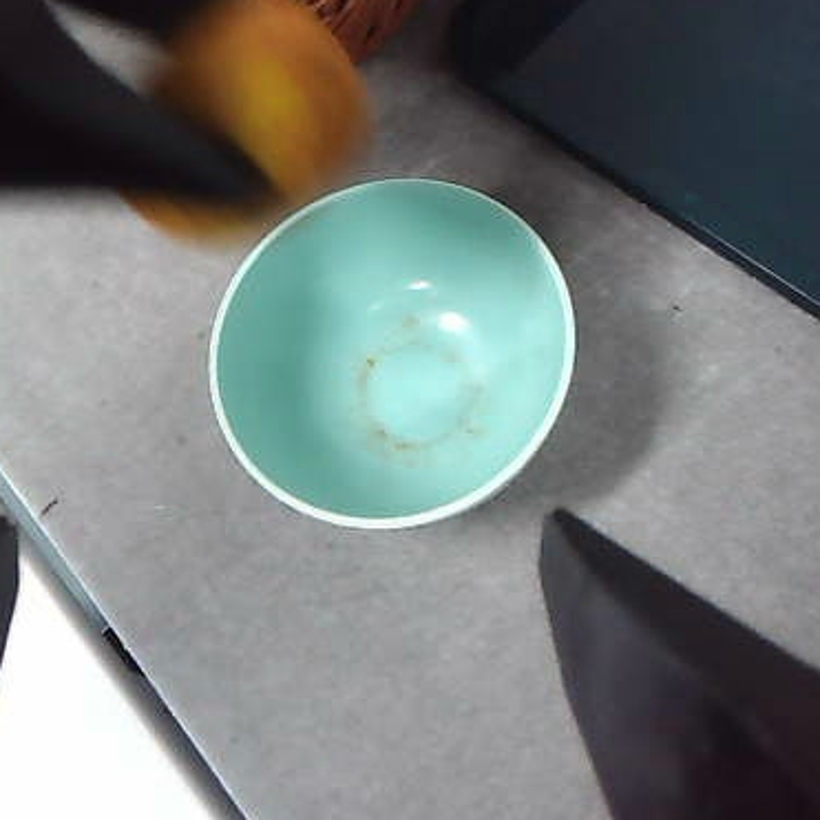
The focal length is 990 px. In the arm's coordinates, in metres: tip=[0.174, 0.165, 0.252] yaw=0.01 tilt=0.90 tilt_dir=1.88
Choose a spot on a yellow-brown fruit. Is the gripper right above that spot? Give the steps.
Yellow-brown fruit: at (257, 102)
Spot straight below the gripper: (526, 718)
Gap right in the image: about -0.020 m
Gap up in the image: about 0.102 m
Image right, in the arm's axes = (cos(yaw), sin(yaw)) = (cos(0.01), sin(0.01)) = (1.000, 0.010)
Image up, in the arm's axes = (-sin(yaw), cos(yaw)) = (-0.010, 1.000)
Move = gap right * image right + gap up * image up = -0.020 * (1.000, 0.010) + 0.102 * (-0.010, 1.000) = (-0.021, 0.102) m
Target = tip + move = (0.174, 0.165) + (-0.021, 0.102) = (0.153, 0.267) m
Distance to move = sqrt((-0.021)^2 + 0.102^2) = 0.104 m
Lined up (within 0.02 m)? 0.104 >= 0.02, so no
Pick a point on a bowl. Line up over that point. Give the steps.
Bowl: at (396, 350)
Spot straight below the gripper: (526, 718)
Gap right in the image: about -0.034 m
Gap up in the image: about 0.128 m
Image right, in the arm's axes = (cos(yaw), sin(yaw)) = (cos(0.01), sin(0.01)) = (1.000, 0.010)
Image up, in the arm's axes = (-sin(yaw), cos(yaw)) = (-0.010, 1.000)
Move = gap right * image right + gap up * image up = -0.034 * (1.000, 0.010) + 0.128 * (-0.010, 1.000) = (-0.035, 0.128) m
Target = tip + move = (0.174, 0.165) + (-0.035, 0.128) = (0.139, 0.293) m
Distance to move = sqrt((-0.035)^2 + 0.128^2) = 0.133 m
Lined up already (within 0.02 m)? 0.133 >= 0.02, so no
